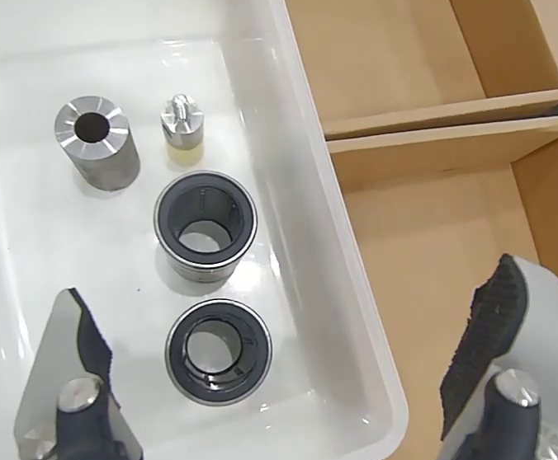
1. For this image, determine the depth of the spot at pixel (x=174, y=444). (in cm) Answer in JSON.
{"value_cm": 23.9}
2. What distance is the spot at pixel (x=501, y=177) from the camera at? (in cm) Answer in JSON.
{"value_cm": 33.1}
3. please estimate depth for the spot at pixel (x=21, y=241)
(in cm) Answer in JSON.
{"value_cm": 25.2}
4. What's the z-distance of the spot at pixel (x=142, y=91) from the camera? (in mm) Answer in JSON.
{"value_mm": 291}
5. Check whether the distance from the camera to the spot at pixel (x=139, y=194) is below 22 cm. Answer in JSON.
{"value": false}
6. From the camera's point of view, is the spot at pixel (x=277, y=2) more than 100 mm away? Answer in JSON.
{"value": true}
